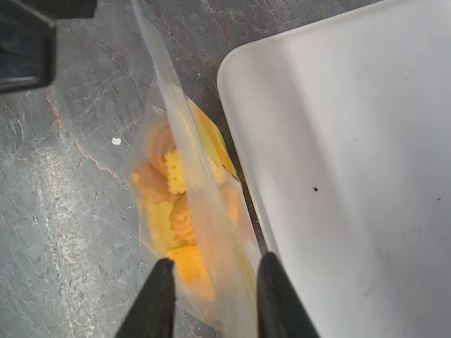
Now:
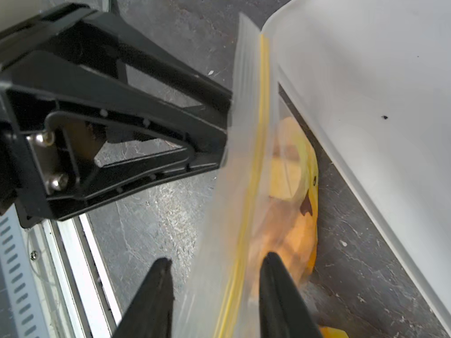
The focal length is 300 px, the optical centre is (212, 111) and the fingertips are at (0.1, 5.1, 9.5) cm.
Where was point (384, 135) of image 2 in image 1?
[310, 205]
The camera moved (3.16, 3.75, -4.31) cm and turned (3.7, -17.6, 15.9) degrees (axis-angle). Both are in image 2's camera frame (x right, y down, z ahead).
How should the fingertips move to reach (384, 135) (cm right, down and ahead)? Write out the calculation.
Match in image 1: (310, 205)
Lens distortion: small
Corrected for the turn = (310, 205) rotated by (-3.7, 17.6, -15.9) degrees = (462, 195)
Disparity in x = 462 − 384 = 78 px
Pixels from centre = 462 − 212 = 250 px
Depth = (focal length × move right − pixels from centre × move ahead) ÷ disparity = (300 × 3.16 − 250 × (-4.31)) ÷ 78 = (948 − (-1077.5)) ÷ 78 = 2025.5 ÷ 78 = 26.0 cm
Right of the camera = (x − centre x) × depth ÷ focal length = (384 − 212) × 26.0 ÷ 300 = 14.9 cm
Down from the camera = (y − centre y) × depth ÷ focal length = (135 − 111) × 26.0 ÷ 300 = 2.1 cm
From the fingertips = (right, down, depth) − fingertips = (14.9, 2.1, 26.0) − (0.1, 5.1, 9.5) = (14.8, -3.0, 16.5) cm
Would closing now pinch that exact spot? no
